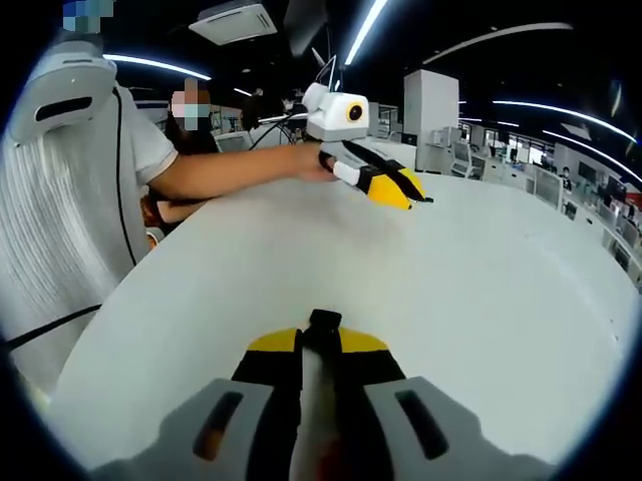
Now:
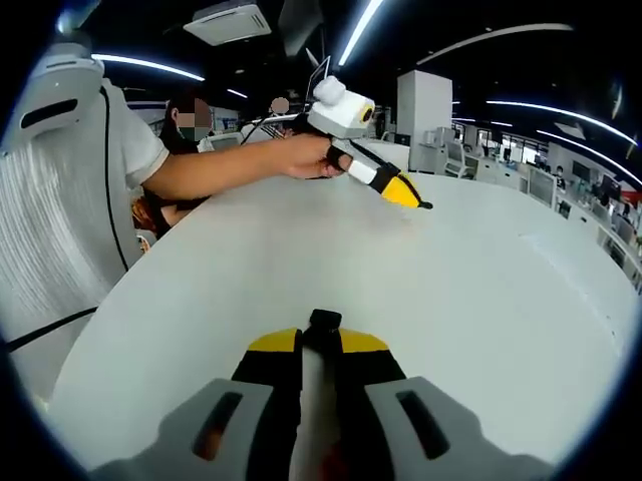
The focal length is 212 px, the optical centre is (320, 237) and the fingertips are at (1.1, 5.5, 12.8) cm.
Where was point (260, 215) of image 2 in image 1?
[264, 216]
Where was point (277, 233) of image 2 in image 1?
[279, 234]
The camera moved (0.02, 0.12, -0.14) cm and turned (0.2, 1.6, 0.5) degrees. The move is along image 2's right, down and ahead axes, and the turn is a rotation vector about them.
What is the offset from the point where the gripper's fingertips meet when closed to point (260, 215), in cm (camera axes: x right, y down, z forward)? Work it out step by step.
Same point in image 1: (264, 216)
Lens distortion: small
Without the rotation = (264, 216) rotated by (-0.2, -1.6, -0.5) degrees = (257, 217)
Parallax in x = 257 - 260 = -3 px, too small to triangulate
Estimated depth ≈ 31.4 cm
Right of the camera ≈ -9.3 cm
Down from the camera ≈ -3.2 cm
Offset = (right, down, depth) - fingertips = (-9.3, -3.2, 31.4) - (1.1, 5.5, 12.8) = (-10.4, -8.7, 18.6) cm
If I closed now, would that point be between the fingertips? no
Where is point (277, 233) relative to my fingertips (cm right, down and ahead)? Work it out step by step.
Same point in image 1: (279, 234)
Lens distortion: small
Without the rotation = (279, 234) rotated by (-0.2, -1.6, -0.5) degrees = (273, 235)
Parallax in x = 273 - 277 = -4 px, too small to triangulate
Estimated depth ≈ 26.2 cm
Right of the camera ≈ -5.5 cm
Down from the camera ≈ -0.4 cm
Offset = (right, down, depth) - fingertips = (-5.5, -0.4, 26.2) - (1.1, 5.5, 12.8) = (-6.6, -5.9, 13.4) cm
If I closed now, would that point be between the fingertips? no
